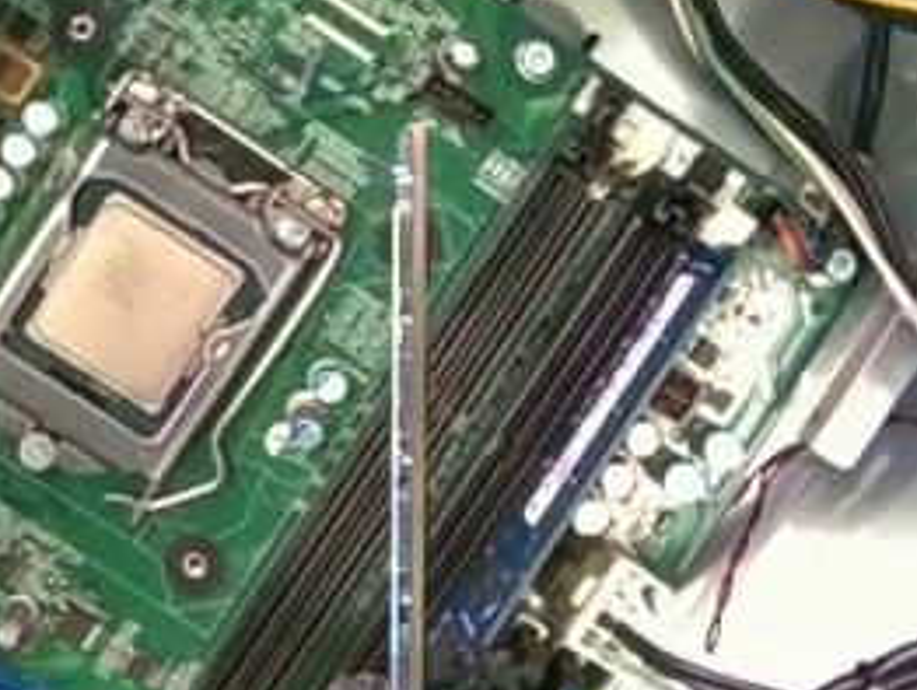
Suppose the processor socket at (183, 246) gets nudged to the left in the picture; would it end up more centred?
No.
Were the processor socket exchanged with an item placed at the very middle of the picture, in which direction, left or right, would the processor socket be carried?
Right.
